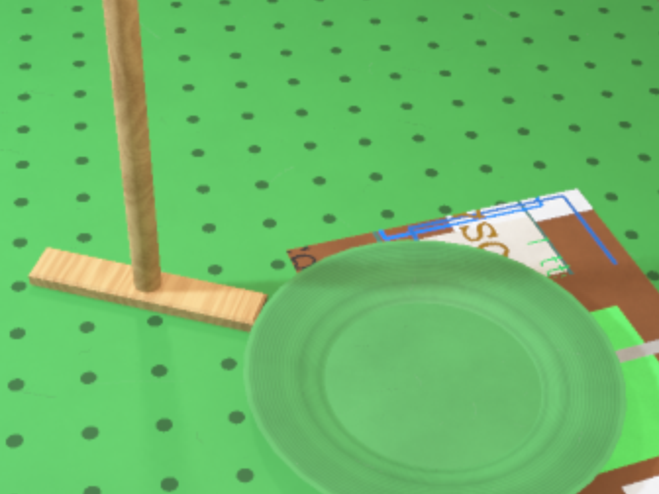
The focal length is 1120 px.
Query: Do you think the surface at (632, 57) or the plate at (434, 385) is closer to the camera?
Result: the plate at (434, 385)
Query: How far off is the surface at (287, 214) from whoever took this picture?
Result: 83.8 centimetres
Query: nearer the camera? the surface at (461, 373) or the surface at (514, 230)
Result: the surface at (461, 373)
